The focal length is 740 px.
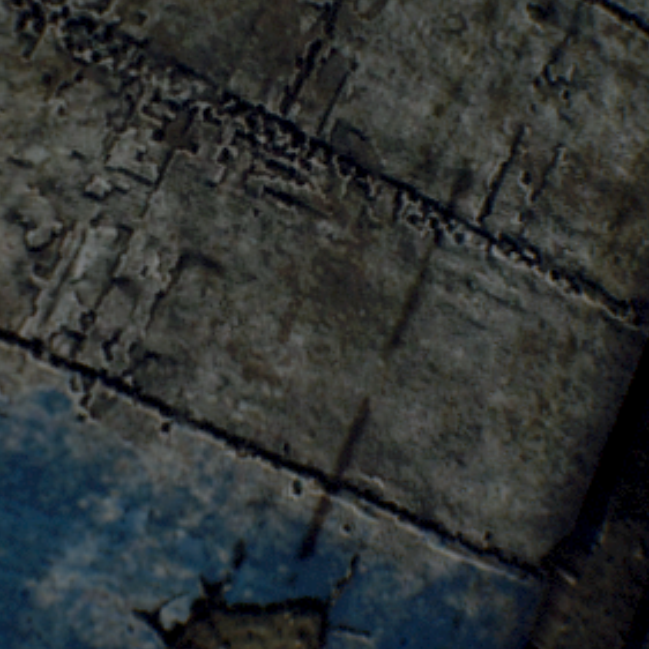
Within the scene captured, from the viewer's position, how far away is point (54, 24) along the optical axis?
2.43 ft

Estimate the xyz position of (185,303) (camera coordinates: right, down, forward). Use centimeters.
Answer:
(-16, -3, 84)

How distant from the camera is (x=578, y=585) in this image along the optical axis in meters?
0.99

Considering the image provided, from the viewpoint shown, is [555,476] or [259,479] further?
[555,476]

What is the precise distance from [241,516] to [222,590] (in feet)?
0.27

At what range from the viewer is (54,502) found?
2.72 ft

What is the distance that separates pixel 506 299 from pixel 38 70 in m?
0.62

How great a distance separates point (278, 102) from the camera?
2.72 ft

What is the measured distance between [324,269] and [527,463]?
353mm

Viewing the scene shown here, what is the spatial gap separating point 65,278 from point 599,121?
0.68 meters

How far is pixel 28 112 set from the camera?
2.46ft

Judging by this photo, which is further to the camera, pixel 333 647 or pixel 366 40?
pixel 333 647

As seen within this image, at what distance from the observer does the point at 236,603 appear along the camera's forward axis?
0.91 meters

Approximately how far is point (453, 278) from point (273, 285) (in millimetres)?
225

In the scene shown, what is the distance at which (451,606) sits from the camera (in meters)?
0.99

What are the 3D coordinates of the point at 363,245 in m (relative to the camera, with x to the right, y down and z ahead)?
(0.04, -0.10, 0.89)

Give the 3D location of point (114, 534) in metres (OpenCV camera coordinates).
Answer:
(-0.23, 0.22, 0.85)

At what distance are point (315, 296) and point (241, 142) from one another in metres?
0.20

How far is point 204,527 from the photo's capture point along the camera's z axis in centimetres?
88

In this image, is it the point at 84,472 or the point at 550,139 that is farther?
the point at 550,139

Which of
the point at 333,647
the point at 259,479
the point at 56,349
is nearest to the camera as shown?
the point at 56,349

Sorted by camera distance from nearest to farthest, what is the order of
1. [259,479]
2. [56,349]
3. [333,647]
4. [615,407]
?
[56,349]
[259,479]
[333,647]
[615,407]

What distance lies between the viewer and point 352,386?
35.9 inches
